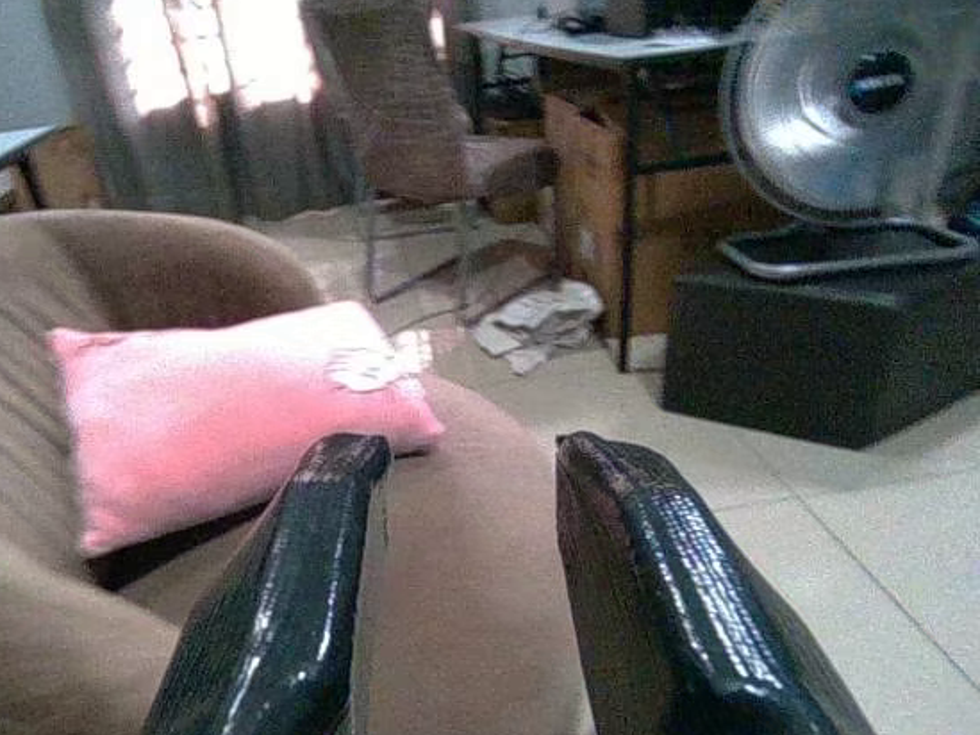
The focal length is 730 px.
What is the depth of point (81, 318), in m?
0.85
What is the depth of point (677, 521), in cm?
7.1
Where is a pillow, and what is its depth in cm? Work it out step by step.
Location: (191, 423)
Opposite edges: (74, 442), (422, 391)
Apparent size = √((422 - 74)² + (442 - 391)²) = 352 px
Physical size ≈ 36.4 cm
Depth = focal length × physical size / apparent size = 730 × 36.4 / 352 = 75.5 cm
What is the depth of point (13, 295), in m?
0.80
